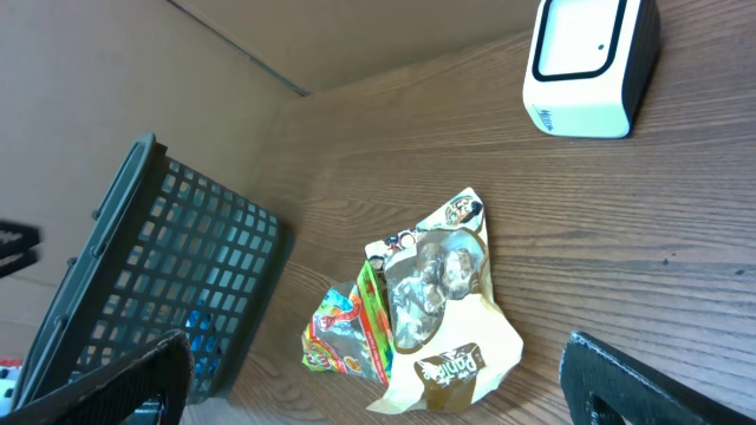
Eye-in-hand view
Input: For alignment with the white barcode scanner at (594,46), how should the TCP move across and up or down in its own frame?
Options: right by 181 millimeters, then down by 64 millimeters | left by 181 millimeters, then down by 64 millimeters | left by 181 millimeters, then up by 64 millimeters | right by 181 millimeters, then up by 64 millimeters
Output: right by 181 millimeters, then up by 64 millimeters
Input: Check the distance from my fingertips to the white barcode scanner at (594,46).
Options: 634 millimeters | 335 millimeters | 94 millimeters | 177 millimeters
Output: 335 millimeters
